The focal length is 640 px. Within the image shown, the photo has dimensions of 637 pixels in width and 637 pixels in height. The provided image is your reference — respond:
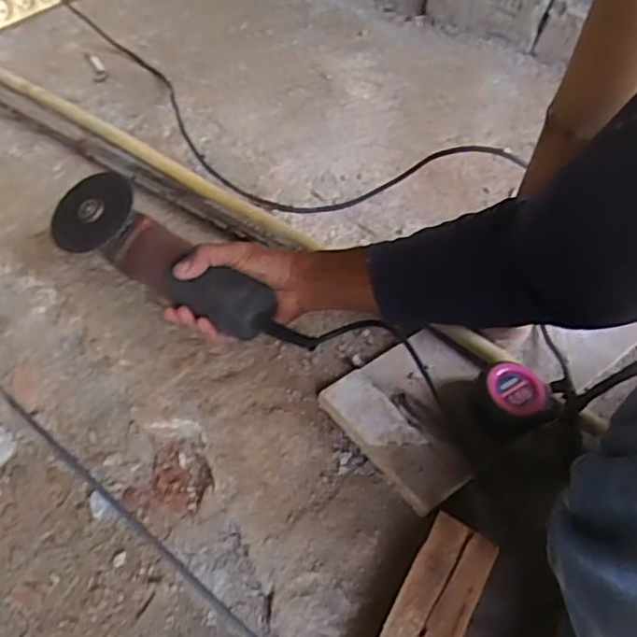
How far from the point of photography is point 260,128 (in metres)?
0.931

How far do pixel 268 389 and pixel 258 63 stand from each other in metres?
0.620

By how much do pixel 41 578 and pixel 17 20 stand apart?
88.0 centimetres

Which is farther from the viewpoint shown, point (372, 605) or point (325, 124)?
point (325, 124)

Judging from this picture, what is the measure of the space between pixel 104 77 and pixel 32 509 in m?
0.670

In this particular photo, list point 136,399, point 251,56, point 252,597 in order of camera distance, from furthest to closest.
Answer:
point 251,56, point 136,399, point 252,597

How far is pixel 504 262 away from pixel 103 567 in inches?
18.32

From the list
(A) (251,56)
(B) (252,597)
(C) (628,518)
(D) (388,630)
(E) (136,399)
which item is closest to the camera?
(C) (628,518)

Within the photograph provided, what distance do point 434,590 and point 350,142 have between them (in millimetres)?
624

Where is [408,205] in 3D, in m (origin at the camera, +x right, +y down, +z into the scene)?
(0.118, -0.147, 0.839)

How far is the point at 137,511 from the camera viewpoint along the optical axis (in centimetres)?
63.6

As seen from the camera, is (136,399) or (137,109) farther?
(137,109)

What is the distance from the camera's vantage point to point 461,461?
0.602 m

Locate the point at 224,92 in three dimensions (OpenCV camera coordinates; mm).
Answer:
(-144, -348, 984)

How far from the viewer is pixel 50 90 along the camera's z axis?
0.944m

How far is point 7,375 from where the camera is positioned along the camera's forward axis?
0.693 metres

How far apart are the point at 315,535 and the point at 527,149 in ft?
2.133

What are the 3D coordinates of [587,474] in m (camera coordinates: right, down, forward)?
(0.096, 0.056, 0.231)

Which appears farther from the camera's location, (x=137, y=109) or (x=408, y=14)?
(x=408, y=14)

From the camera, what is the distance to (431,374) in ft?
2.178

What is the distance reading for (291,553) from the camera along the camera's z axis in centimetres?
56.0

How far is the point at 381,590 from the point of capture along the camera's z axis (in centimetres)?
54.4

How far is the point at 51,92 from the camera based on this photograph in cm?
93.3
